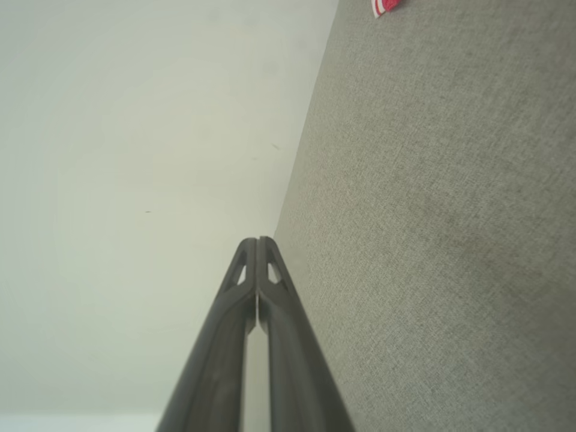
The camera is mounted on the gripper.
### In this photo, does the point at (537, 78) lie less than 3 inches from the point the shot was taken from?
Nope.

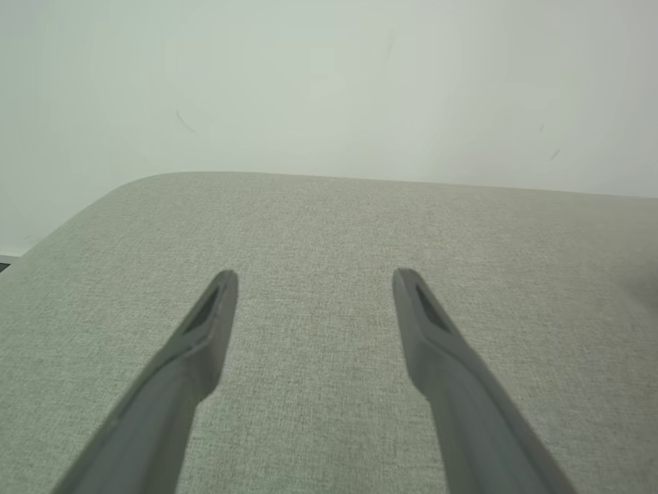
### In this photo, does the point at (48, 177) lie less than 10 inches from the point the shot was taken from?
Nope.

